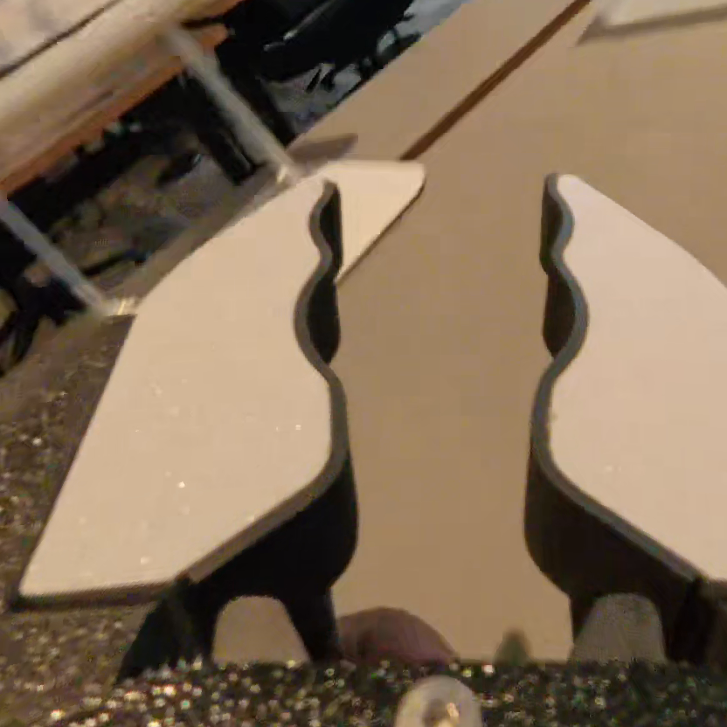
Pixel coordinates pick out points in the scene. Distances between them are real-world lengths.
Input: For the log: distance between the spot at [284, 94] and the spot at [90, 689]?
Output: 301.2 cm.
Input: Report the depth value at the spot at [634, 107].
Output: 35.5 cm.
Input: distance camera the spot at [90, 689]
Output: 6.2 cm.
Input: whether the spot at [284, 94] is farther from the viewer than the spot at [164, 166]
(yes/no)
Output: No.
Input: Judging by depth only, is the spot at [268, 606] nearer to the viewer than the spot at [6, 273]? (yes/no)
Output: Yes.
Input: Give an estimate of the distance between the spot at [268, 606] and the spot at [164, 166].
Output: 378.3 cm.
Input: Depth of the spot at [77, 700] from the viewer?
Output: 6.2 cm.
